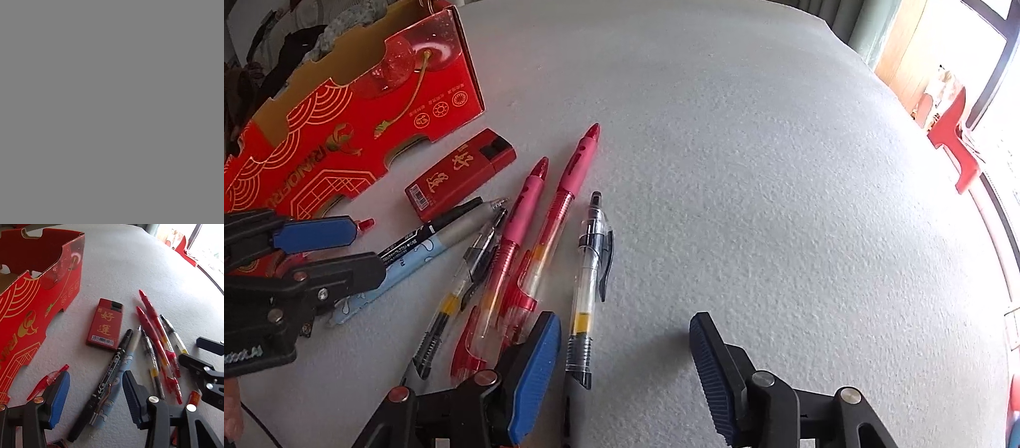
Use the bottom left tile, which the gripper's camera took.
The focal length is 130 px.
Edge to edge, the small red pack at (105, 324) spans 1.3 inches.
